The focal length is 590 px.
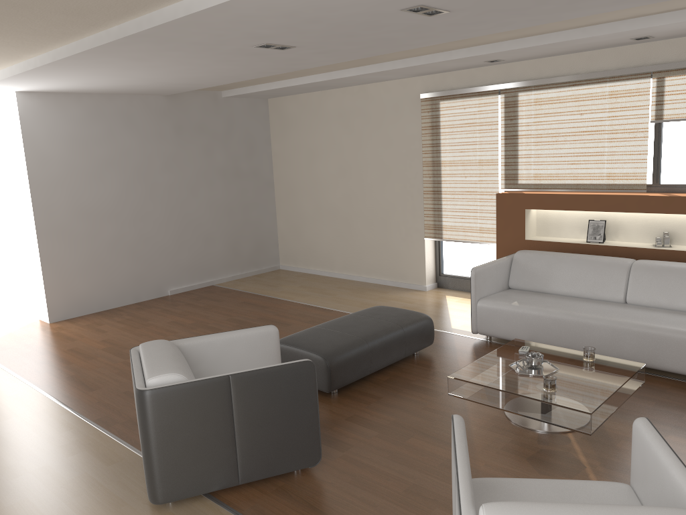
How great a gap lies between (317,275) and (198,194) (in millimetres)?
1969

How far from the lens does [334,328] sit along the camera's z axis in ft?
15.4

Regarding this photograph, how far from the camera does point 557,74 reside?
18.7ft

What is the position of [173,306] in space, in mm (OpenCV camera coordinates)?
(-2027, 582, 7120)

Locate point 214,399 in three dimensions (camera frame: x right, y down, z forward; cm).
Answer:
(-64, 71, 298)

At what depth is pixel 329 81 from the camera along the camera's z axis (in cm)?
681

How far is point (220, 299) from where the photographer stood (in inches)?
288

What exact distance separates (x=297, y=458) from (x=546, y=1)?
9.52 feet

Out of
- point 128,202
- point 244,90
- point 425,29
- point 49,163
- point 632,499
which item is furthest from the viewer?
point 244,90

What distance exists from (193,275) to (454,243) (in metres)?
3.46

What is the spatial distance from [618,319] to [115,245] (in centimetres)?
551

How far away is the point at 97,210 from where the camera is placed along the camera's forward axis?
22.7 feet

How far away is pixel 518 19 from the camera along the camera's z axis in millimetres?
3861

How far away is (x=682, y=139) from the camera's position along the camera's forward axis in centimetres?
529

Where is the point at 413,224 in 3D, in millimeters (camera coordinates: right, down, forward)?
(846, -401, 7181)

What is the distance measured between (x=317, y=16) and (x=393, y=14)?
453mm

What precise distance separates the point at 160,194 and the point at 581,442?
5776 millimetres

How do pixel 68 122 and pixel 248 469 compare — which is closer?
pixel 248 469

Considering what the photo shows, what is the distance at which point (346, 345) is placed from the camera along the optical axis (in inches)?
171

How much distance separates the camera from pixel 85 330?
6.27m

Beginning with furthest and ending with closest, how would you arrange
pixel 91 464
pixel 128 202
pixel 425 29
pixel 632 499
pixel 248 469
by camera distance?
pixel 128 202 → pixel 425 29 → pixel 91 464 → pixel 248 469 → pixel 632 499

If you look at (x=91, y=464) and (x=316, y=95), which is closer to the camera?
(x=91, y=464)

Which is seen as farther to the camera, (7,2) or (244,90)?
(244,90)
